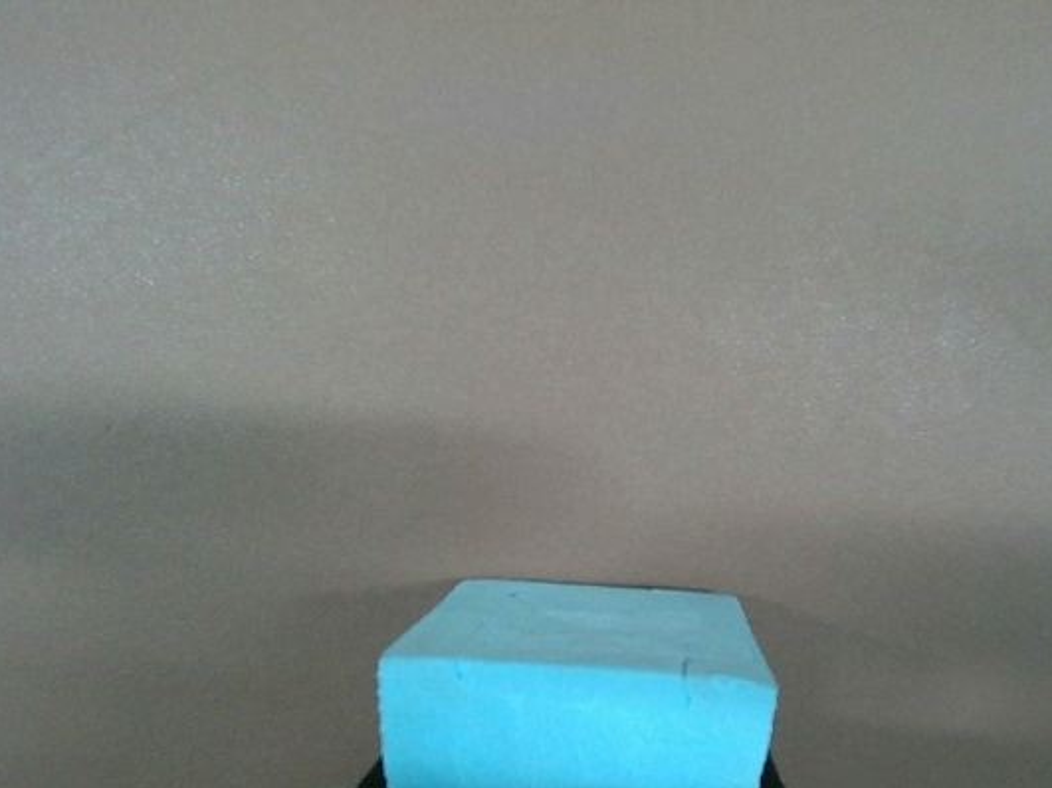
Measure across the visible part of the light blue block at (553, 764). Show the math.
Physical size ≈ 5.9 cm
Edge pixels: (384, 763), (761, 766)
Size in pixels = √((761 - 384)² + (766 - 763)²) = 377 px
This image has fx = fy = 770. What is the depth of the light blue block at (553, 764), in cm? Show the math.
Depth = focal length · physical size / size in pixels = 770 · 5.9 / 377 = 12.1 cm
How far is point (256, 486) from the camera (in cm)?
17.0
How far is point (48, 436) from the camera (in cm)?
16.6
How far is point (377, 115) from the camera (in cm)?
16.5
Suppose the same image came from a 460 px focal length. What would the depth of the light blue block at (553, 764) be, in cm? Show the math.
Depth = focal length · physical size / size in pixels = 460 · 5.9 / 377 = 7.2 cm
